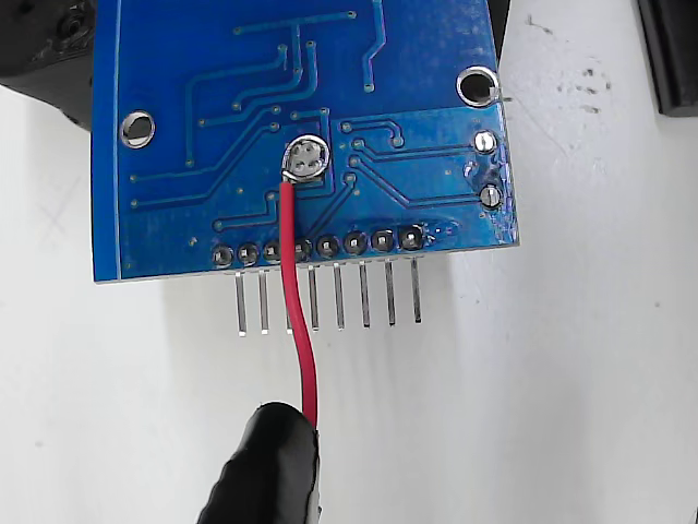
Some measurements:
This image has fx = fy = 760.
depth to the circuit board @ (164, 207) - 14.7 cm
the table @ (567, 416) z distance from camera - 21.2 cm
distance from camera to pixel (124, 200) - 14.9 cm
Distance (the circuit board @ (164, 207), the table @ (567, 416)) - 13.2 cm
farthest of pixel (139, 455) and pixel (458, 187) - Pixel (139, 455)
line length pixel (139, 455) to pixel (486, 97) - 16.0 cm
